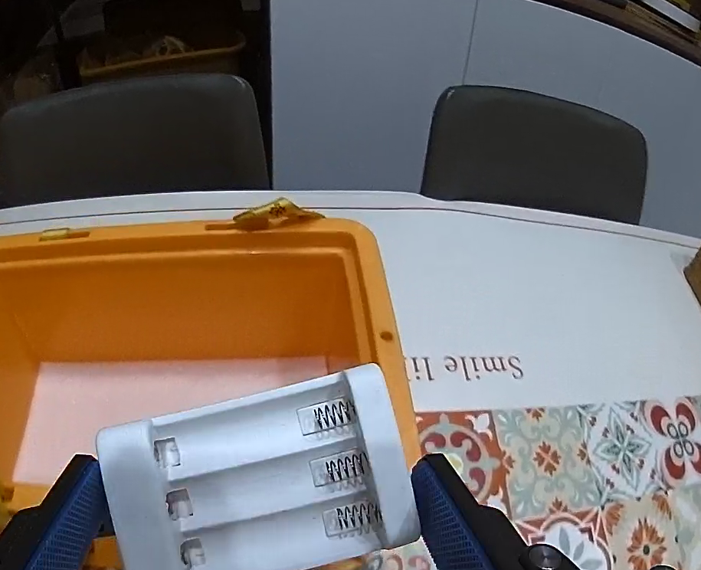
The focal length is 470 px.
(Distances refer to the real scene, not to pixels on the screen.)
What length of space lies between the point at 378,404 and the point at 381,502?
0.02 m

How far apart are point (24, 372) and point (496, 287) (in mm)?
469

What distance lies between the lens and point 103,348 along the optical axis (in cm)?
34.6

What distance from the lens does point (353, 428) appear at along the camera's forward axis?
11.5 centimetres

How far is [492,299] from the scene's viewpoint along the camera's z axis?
0.49 m

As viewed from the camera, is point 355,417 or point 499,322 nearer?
point 355,417

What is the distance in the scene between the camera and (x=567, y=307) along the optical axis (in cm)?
49.7

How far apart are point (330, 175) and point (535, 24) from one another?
567mm

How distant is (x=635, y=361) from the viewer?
0.46m

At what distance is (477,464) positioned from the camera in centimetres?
35.7

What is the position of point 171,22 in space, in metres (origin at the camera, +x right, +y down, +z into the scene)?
(-0.427, -0.705, 1.040)

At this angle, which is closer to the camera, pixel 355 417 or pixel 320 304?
pixel 355 417

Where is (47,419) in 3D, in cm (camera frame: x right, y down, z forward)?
(-24.5, 10.7, 31.7)

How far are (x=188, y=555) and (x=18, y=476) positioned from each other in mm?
290

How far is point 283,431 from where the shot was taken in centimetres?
11.4

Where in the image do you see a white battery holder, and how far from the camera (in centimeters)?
(260,485), 10.8 centimeters

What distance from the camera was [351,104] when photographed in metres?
0.90

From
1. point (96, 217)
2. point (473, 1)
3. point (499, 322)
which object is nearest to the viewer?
point (499, 322)
